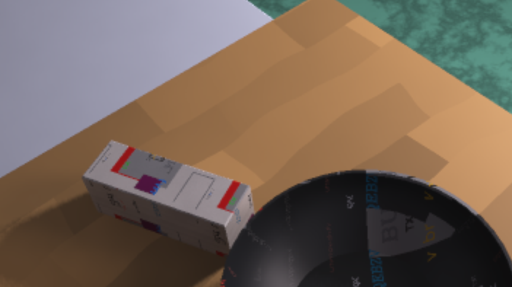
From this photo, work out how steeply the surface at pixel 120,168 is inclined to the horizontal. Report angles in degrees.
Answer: 0 degrees.
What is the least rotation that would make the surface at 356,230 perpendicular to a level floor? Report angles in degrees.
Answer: 51 degrees.
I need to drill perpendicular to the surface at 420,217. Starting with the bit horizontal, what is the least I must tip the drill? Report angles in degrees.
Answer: 40 degrees.
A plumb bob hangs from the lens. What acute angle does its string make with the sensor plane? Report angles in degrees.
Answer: 49 degrees.
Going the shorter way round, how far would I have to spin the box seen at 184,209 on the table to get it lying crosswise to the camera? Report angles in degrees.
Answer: 26 degrees.
